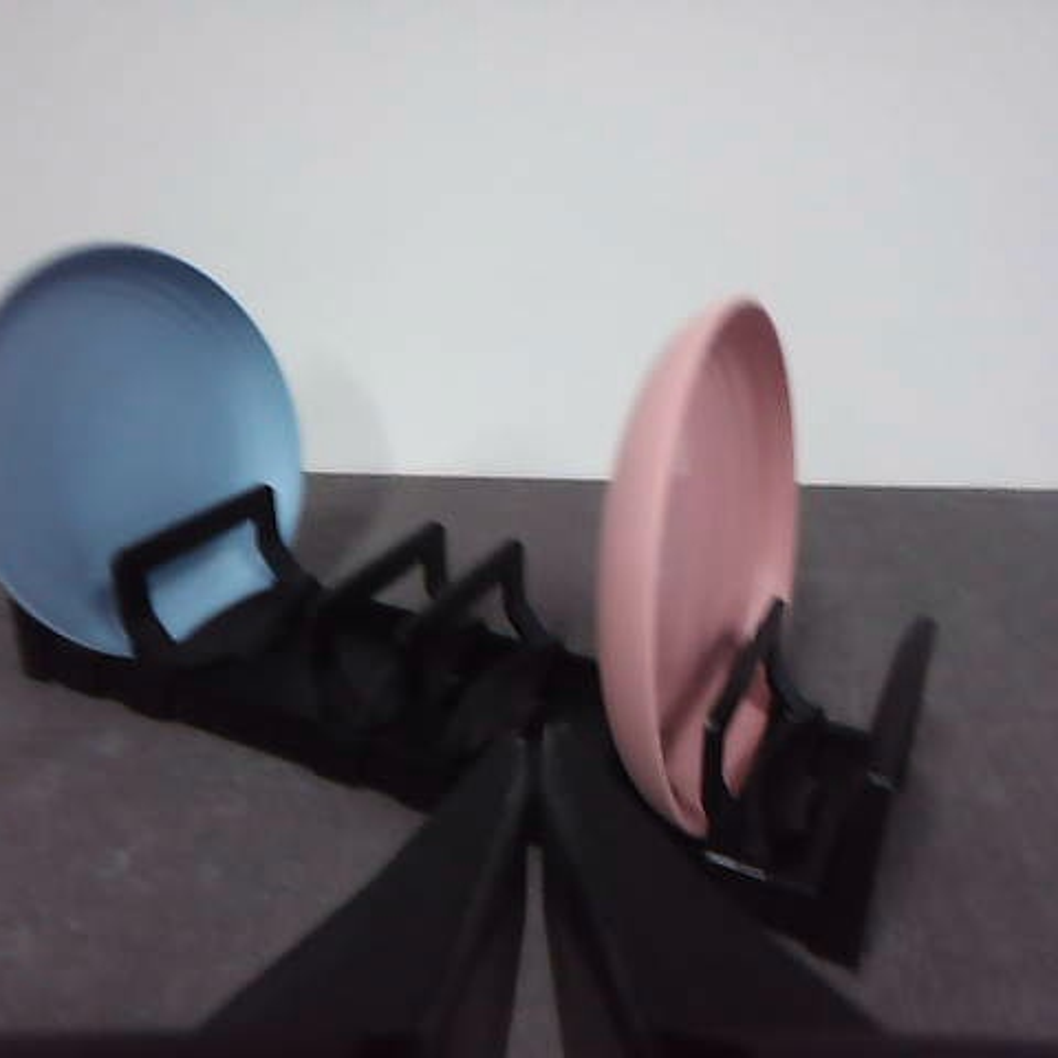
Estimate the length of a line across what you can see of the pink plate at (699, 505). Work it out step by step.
Real size ≈ 17.4 cm
Edges: (676, 824), (716, 307)
Apparent size = √((716 - 676)² + (824 - 307)²) = 519 px
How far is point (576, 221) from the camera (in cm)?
68.9
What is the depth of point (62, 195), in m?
0.69
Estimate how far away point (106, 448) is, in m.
0.49
